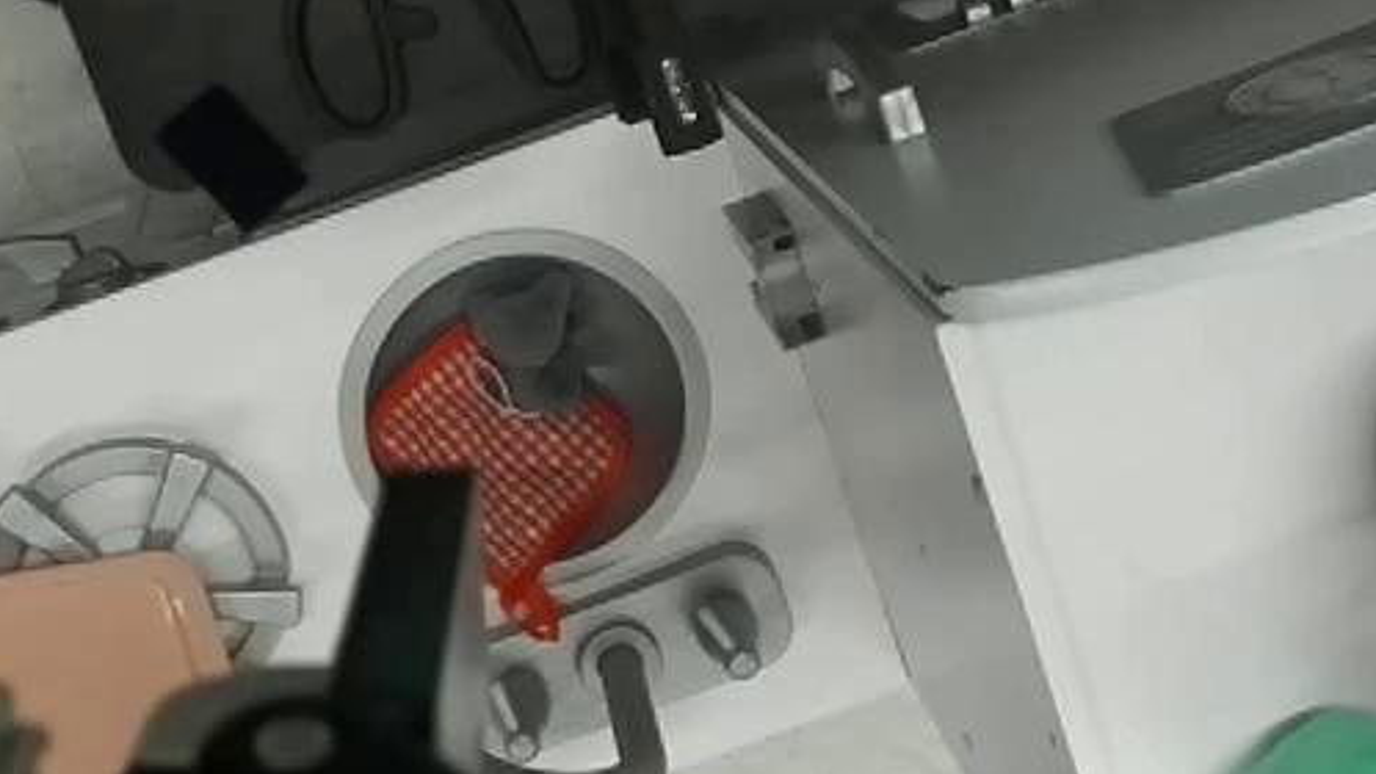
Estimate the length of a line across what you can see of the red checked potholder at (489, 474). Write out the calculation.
Physical size ≈ 11.3 cm
Opposite edges: (370, 412), (588, 526)
Size in pixels = sqrt((588 - 370)^2 + (526 - 412)^2) = 246 px
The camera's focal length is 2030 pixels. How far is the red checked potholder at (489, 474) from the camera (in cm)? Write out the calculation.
Distance = focal length * physical size / size in pixels = 2030 * 11.3 / 246 = 93.2 cm
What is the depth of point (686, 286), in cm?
90.9
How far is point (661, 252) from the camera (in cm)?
90.4
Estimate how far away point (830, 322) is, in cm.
73.8
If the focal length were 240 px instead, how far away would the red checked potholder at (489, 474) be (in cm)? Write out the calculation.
Distance = focal length * physical size / size in pixels = 240 * 11.3 / 246 = 11.0 cm
